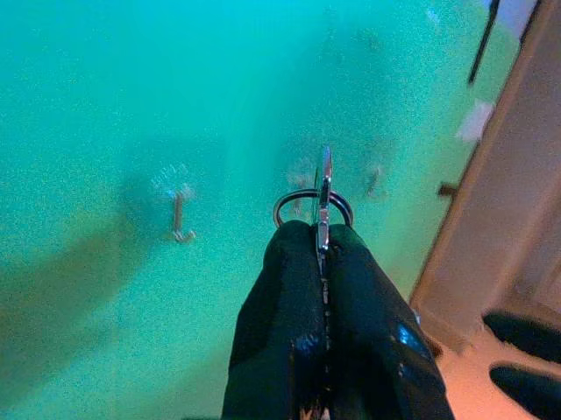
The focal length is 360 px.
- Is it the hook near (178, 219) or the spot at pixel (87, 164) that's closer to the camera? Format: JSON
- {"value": "spot at pixel (87, 164)"}
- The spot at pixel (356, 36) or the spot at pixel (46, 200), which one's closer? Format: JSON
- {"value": "spot at pixel (46, 200)"}
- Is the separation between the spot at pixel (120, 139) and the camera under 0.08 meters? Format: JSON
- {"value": false}
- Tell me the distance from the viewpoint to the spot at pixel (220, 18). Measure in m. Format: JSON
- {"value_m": 0.148}
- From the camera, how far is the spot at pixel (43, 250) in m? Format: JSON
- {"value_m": 0.138}
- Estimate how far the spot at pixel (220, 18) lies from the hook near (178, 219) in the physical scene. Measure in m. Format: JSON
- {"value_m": 0.093}
